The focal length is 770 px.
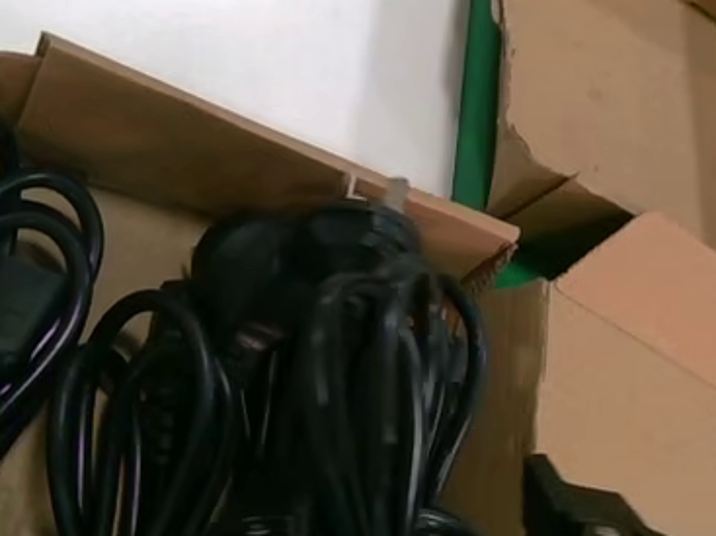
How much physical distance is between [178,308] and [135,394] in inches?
1.23

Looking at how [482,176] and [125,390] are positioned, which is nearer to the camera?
[125,390]

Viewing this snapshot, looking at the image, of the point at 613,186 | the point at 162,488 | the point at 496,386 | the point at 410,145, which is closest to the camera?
the point at 162,488

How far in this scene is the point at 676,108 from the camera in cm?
45.0

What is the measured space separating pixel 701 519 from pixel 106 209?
27.3 cm

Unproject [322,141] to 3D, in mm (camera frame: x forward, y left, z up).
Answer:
(323, 15, 54)

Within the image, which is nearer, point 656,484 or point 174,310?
point 174,310

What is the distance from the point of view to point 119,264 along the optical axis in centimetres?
26.6

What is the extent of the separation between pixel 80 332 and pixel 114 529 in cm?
5.9

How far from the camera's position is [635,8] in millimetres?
463

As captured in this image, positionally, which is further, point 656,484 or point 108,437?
point 656,484

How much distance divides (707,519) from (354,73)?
0.248 metres

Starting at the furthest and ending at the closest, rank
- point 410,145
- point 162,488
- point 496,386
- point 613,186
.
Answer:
1. point 613,186
2. point 410,145
3. point 496,386
4. point 162,488

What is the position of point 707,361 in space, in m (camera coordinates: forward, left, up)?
(0.347, -0.158, -0.042)

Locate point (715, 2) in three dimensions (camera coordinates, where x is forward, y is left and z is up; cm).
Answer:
(49.3, -24.0, 17.8)

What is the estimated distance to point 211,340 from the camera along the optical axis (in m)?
0.231

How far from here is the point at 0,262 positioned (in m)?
0.233

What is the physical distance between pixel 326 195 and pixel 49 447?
0.386ft

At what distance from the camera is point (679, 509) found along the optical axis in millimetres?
323

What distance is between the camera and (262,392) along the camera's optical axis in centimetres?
23.1

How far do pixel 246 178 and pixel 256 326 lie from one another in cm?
6.0

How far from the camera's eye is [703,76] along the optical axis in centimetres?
47.7

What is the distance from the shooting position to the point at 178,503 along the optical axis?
22.5cm
